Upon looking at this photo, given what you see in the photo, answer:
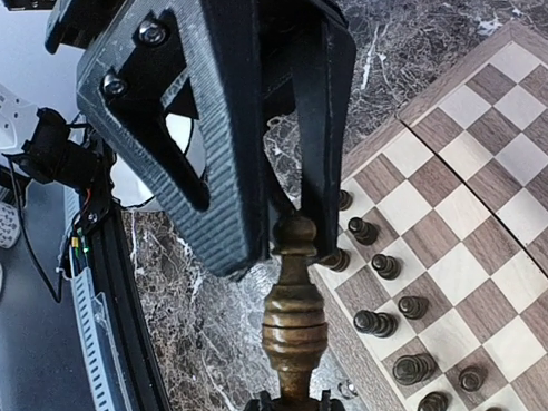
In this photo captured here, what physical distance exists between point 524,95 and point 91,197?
20.95 inches

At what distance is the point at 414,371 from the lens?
171 millimetres

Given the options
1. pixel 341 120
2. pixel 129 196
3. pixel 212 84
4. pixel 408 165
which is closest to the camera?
pixel 212 84

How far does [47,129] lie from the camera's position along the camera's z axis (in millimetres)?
431

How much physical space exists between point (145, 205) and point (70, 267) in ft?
0.727

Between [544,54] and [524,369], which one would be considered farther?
[544,54]

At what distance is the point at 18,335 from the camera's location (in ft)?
1.770

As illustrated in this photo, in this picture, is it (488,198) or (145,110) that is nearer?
(145,110)

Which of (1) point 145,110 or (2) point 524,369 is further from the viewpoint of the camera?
(2) point 524,369

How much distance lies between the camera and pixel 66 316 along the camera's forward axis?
46.7 cm

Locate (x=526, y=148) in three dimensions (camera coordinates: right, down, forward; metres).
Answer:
(0.173, -0.041, 0.221)

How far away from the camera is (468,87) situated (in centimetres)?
25.9

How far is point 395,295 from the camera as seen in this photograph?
23.8 cm

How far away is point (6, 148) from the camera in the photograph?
15.38 inches

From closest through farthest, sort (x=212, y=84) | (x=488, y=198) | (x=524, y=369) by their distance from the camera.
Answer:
(x=212, y=84) < (x=524, y=369) < (x=488, y=198)

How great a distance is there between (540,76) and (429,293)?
0.187m

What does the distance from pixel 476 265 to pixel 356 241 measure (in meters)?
0.086

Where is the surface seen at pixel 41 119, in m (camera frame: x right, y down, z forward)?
(-0.298, -0.112, 0.421)

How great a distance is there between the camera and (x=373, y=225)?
264 millimetres

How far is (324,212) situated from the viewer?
0.102 m

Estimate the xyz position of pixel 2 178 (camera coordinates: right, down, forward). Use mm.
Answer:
(-579, -63, 675)

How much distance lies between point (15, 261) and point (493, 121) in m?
0.793

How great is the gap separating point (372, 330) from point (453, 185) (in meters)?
0.116
